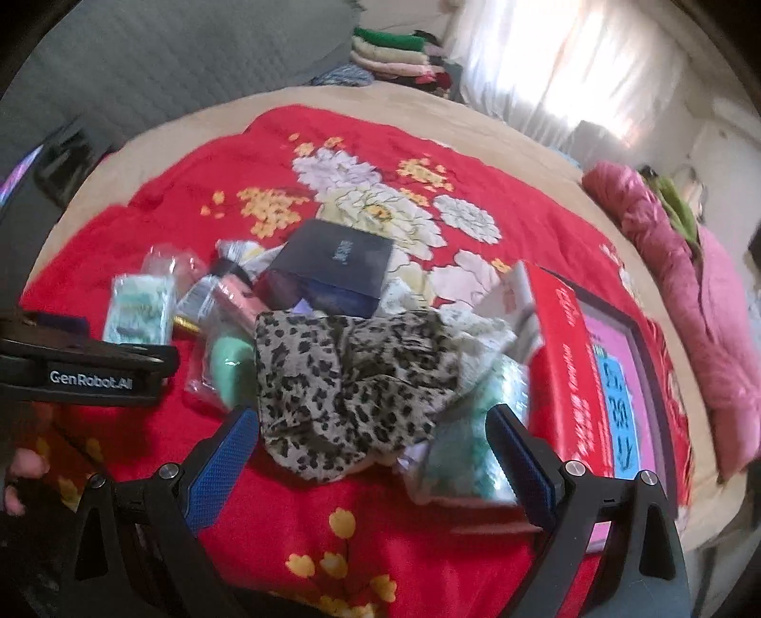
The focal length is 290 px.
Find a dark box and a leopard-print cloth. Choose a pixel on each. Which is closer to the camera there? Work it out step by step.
Dark box: pixel (331, 265), depth ≈ 18.5 cm
Leopard-print cloth: pixel (345, 387), depth ≈ 14.1 cm
Depths: 14.1 < 18.5
Closer to the camera: leopard-print cloth
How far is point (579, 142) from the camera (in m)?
1.874
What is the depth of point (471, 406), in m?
0.136
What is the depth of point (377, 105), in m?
0.761
